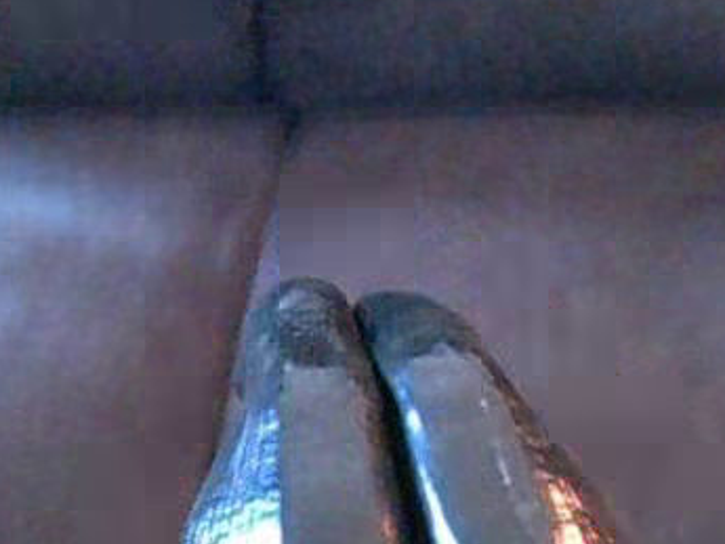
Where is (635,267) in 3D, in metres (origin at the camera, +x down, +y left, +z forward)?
(-0.002, -0.154, 0.503)

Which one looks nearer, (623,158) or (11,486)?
(11,486)

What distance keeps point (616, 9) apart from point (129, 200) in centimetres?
39.6

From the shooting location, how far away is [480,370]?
71mm

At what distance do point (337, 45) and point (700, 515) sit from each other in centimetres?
46.9

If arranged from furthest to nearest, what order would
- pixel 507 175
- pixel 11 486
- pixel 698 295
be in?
pixel 507 175 > pixel 698 295 > pixel 11 486

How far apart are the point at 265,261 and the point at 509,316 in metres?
0.16

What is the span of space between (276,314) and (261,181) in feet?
1.83

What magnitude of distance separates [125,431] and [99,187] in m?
0.23

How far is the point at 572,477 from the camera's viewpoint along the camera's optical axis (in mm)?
65

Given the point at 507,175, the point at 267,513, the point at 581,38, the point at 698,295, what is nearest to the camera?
the point at 267,513

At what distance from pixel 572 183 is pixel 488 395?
53.5 cm

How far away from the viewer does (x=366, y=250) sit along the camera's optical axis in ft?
1.75

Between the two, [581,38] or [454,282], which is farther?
[581,38]

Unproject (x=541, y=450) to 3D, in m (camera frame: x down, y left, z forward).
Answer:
(0.014, -0.014, 0.066)

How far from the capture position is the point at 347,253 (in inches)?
21.08

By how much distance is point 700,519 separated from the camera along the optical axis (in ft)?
1.26

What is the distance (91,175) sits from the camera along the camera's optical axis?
610mm

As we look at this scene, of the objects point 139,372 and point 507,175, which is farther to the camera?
point 507,175

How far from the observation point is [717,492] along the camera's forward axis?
392mm

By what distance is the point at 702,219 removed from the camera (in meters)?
0.55

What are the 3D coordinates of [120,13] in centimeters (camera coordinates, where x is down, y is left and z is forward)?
(-21.4, 20.1, 69.7)

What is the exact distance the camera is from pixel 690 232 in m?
0.53
